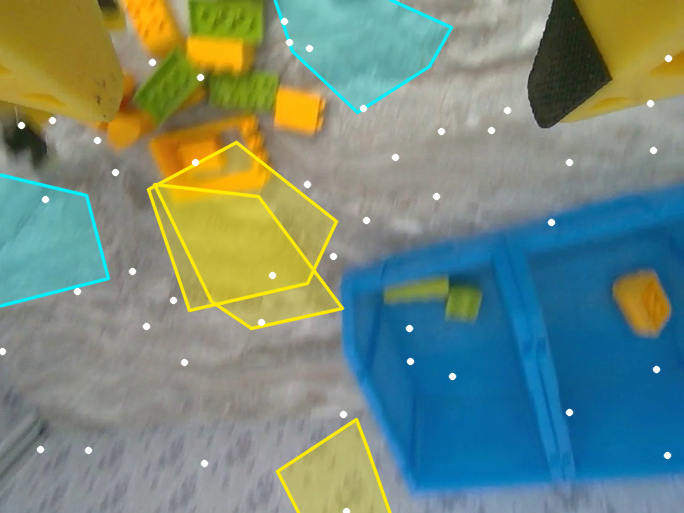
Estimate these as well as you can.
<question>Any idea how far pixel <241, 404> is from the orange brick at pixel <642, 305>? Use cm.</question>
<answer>49.5 cm</answer>
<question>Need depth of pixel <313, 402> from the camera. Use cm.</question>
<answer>56.5 cm</answer>
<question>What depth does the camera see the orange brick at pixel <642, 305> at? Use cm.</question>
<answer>37.9 cm</answer>
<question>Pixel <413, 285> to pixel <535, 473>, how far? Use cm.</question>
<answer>22.0 cm</answer>
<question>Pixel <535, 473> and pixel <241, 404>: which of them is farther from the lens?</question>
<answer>Pixel <241, 404></answer>
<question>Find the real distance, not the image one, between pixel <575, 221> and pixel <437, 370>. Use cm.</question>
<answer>23.3 cm</answer>
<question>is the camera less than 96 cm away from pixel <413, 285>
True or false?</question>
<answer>True</answer>
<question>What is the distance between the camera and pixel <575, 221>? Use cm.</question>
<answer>35.1 cm</answer>
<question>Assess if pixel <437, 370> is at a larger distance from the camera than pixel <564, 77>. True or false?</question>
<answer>True</answer>
